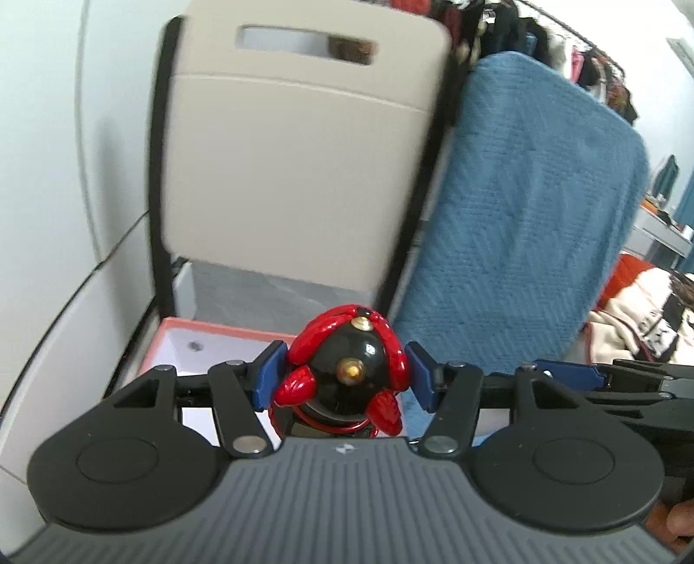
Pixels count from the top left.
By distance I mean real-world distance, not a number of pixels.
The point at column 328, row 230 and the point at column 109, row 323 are 451 mm apart.
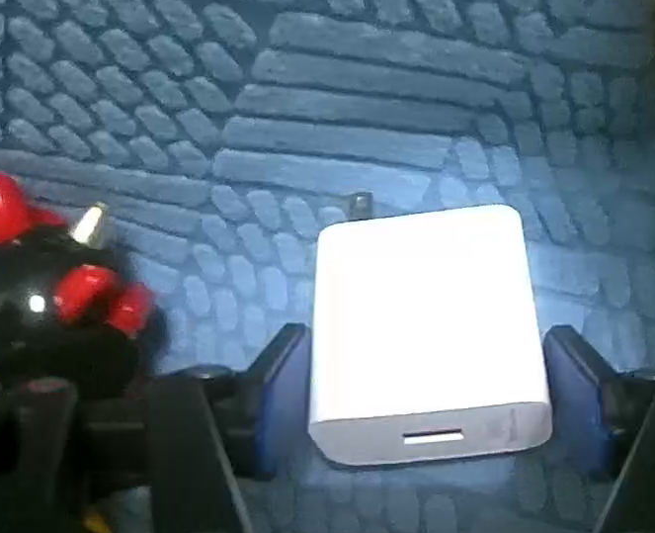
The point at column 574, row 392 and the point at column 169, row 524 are 70 mm apart.
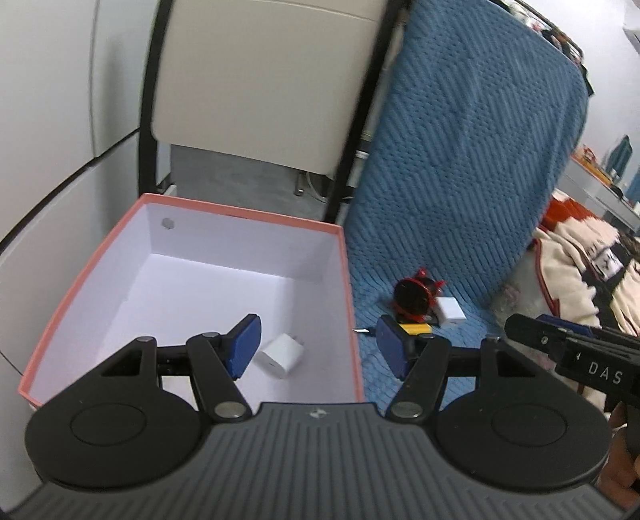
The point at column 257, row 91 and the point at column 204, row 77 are 87 mm apart.
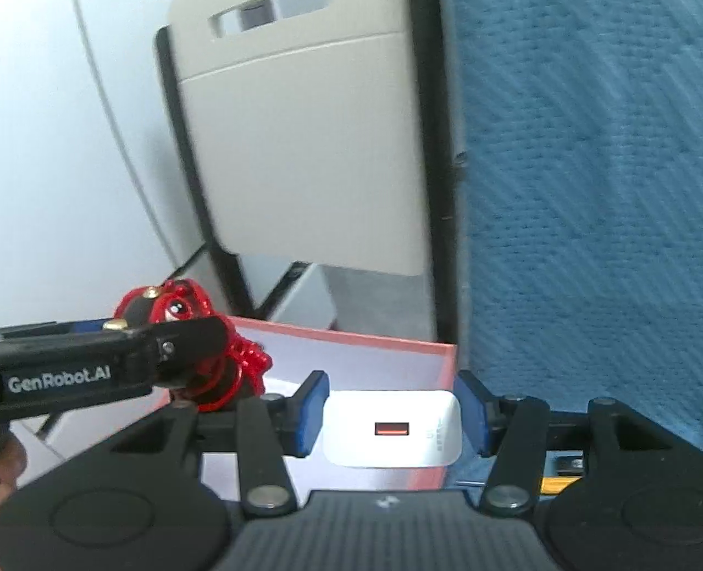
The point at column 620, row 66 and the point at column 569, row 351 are 289 mm apart.
